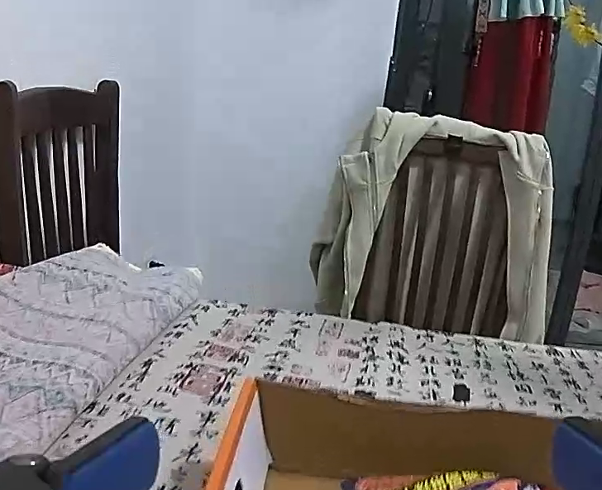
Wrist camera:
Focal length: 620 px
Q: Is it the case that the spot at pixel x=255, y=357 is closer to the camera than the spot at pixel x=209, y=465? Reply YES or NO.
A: NO
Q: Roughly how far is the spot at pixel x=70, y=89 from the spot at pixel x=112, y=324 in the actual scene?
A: 25.7 inches
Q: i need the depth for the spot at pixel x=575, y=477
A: 4.6 inches
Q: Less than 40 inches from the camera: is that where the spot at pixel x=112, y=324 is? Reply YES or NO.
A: YES
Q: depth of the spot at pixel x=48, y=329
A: 21.4 inches
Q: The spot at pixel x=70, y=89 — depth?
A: 41.5 inches
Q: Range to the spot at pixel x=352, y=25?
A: 74.8 inches
